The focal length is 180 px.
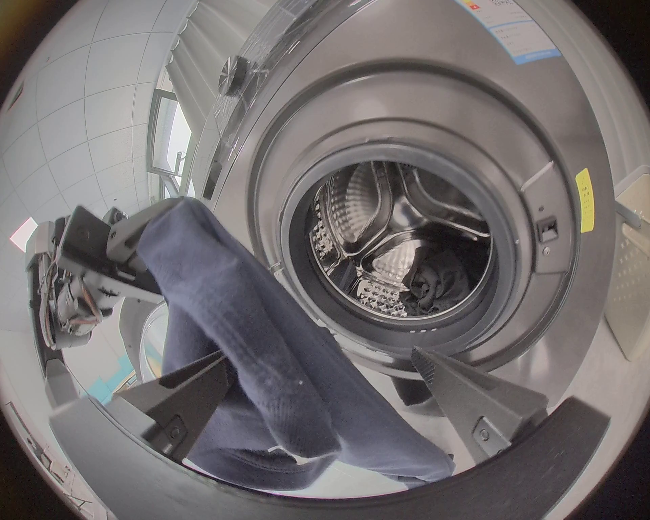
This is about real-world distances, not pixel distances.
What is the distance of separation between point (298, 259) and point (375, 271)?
0.346m

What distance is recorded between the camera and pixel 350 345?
337 millimetres

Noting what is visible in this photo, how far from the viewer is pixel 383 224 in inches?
18.56

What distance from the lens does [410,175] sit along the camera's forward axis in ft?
1.198

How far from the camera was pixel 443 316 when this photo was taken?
25.8cm

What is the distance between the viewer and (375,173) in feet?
1.347

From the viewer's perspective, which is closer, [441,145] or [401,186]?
[441,145]

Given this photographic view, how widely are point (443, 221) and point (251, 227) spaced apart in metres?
0.435

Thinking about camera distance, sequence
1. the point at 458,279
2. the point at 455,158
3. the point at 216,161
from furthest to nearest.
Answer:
the point at 458,279
the point at 216,161
the point at 455,158

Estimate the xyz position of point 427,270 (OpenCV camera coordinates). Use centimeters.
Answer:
(21.2, 2.4, 33.3)

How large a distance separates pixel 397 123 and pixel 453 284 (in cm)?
30.8

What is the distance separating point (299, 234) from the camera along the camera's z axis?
289mm

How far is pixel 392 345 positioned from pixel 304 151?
322 millimetres

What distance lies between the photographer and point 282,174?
21.4 cm

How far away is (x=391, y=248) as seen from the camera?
0.506 meters

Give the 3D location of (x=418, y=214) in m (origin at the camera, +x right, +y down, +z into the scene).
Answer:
(0.236, -0.114, 0.403)

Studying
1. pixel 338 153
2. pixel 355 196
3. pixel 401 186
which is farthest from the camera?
pixel 355 196

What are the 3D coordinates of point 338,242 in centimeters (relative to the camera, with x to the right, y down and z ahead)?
(4.8, -5.6, 60.1)

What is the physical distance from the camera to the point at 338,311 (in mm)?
342

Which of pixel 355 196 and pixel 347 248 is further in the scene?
pixel 347 248

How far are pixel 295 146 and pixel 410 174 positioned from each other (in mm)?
307

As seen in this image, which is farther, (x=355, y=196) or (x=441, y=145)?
(x=355, y=196)

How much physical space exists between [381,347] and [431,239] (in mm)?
307
